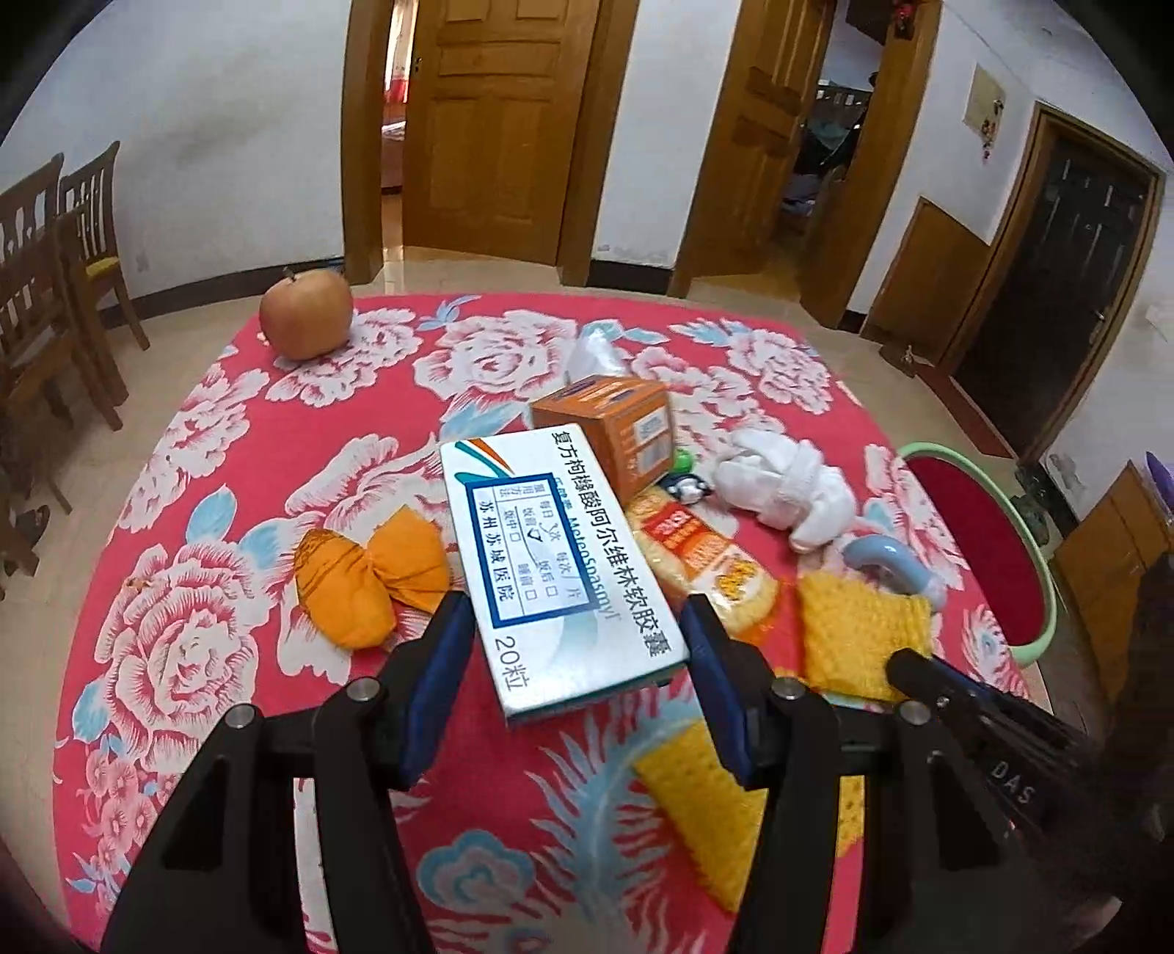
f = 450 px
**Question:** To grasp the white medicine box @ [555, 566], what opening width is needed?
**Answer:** 1.9 in

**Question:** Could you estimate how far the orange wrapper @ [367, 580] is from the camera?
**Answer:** 6.0 in

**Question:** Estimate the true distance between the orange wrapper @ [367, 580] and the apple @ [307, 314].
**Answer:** 8.0 in

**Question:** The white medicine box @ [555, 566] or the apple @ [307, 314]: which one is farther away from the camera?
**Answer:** the apple

